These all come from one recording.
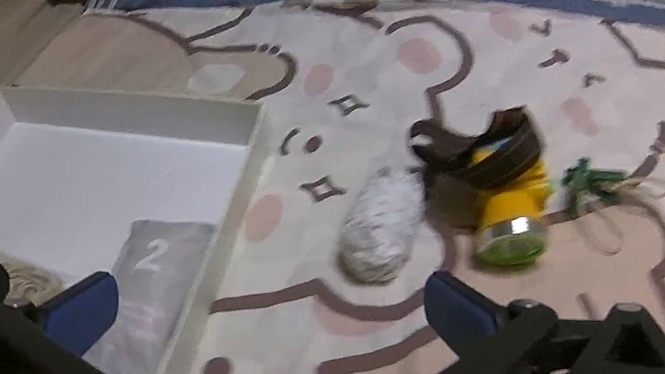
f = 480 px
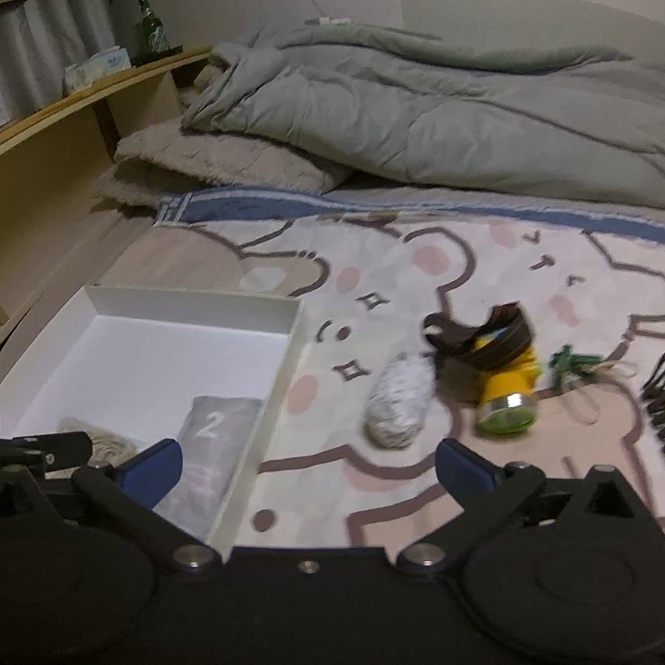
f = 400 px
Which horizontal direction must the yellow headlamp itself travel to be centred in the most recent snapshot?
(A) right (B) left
B
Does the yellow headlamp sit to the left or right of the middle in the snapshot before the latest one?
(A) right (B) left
A
